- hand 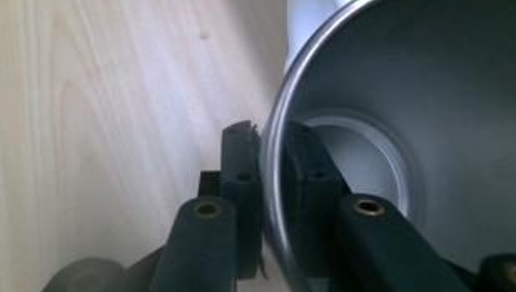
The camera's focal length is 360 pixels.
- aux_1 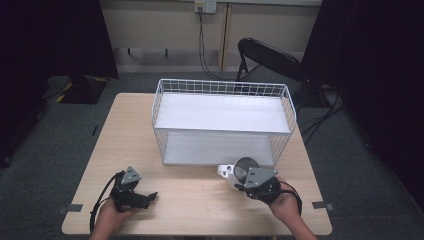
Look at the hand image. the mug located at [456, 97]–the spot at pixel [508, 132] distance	2 centimeters
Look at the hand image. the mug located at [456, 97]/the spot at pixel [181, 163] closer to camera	The mug located at [456, 97]
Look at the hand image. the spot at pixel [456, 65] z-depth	12 centimeters
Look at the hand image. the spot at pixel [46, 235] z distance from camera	15 centimeters
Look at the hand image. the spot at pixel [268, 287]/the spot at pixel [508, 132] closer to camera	The spot at pixel [508, 132]
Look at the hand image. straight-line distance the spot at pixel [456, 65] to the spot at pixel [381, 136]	6 centimeters
